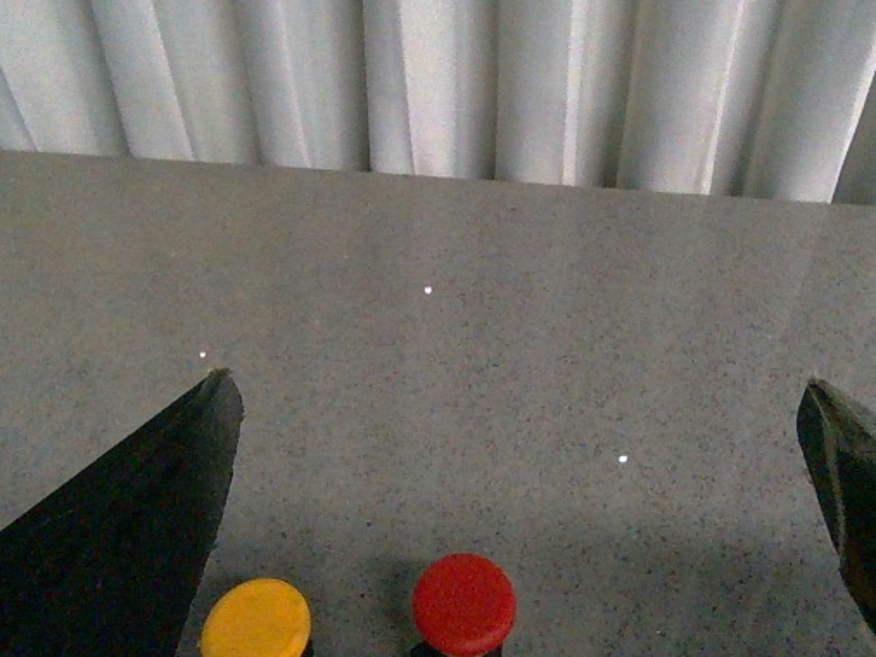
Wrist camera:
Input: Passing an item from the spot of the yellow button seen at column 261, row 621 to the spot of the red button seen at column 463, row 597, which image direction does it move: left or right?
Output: right
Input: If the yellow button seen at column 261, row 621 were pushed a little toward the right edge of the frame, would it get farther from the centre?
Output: no
